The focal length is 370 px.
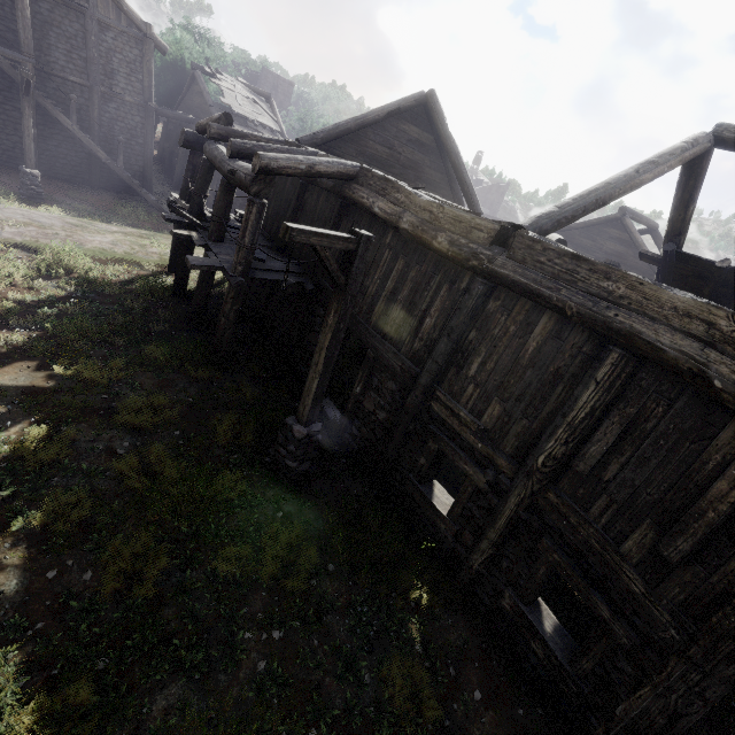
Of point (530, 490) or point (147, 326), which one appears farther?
point (147, 326)

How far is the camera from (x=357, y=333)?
8.60 metres

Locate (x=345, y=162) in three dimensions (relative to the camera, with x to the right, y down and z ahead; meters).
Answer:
(-0.53, -4.81, 8.62)

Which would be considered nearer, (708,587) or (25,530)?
(708,587)

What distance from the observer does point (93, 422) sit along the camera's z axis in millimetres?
6953

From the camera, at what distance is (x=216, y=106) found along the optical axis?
21.9 metres

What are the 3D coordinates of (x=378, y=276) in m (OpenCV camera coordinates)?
(0.24, -2.04, 8.20)

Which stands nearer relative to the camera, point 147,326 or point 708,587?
point 708,587

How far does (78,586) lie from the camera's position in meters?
4.62

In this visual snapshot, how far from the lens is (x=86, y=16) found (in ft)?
56.4

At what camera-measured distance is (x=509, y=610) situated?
559cm

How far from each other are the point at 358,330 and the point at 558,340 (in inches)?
176

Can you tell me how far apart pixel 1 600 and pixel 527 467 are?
6808 mm

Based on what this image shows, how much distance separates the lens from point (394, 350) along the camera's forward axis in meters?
7.62

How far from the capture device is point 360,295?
8.63 meters

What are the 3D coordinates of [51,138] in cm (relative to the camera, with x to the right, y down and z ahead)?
(-1585, -1148, 1841)

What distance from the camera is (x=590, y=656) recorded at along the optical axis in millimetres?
4793

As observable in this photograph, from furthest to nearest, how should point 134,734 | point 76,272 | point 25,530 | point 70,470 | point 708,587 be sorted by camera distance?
point 76,272
point 70,470
point 25,530
point 708,587
point 134,734

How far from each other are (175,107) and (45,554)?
31029mm

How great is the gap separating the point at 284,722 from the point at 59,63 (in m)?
26.5

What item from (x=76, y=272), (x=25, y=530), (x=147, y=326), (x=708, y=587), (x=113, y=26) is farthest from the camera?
(x=113, y=26)

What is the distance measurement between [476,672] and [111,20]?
28284 mm

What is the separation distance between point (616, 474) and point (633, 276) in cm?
249
